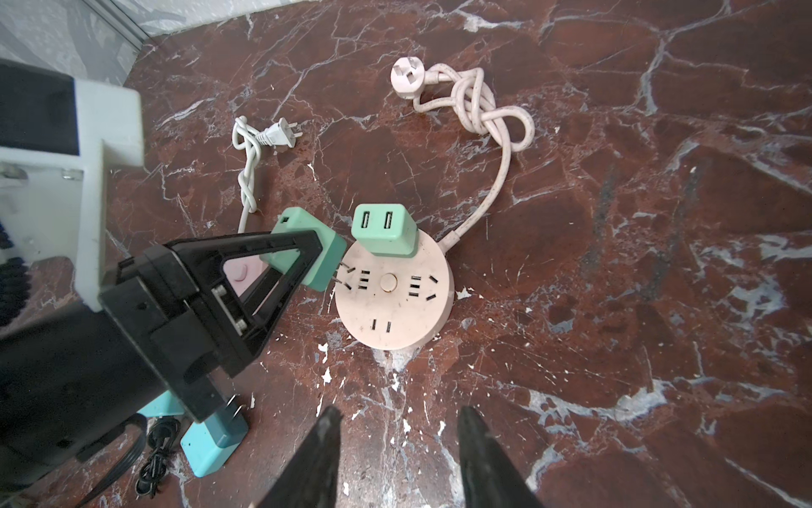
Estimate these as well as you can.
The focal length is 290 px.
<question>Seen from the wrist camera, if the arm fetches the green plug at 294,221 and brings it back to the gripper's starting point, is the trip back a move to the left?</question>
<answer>no</answer>
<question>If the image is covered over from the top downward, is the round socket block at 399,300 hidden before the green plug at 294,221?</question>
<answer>no</answer>
